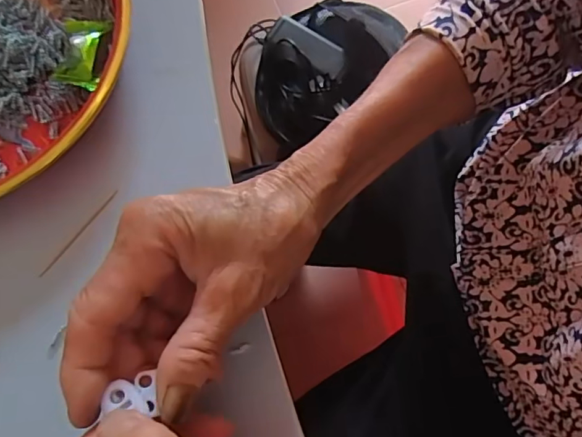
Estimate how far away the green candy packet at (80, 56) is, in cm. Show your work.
Edge pixels: (90, 20), (74, 86)
Physical span ≈ 3.9 cm
Span in pixels = √((90 − 74)² + (86 − 20)²) = 68 px
Focal length ≈ 490 px
Depth = focal length × physical span / span in pixels = 490 × 3.9 / 68 = 28.1 cm
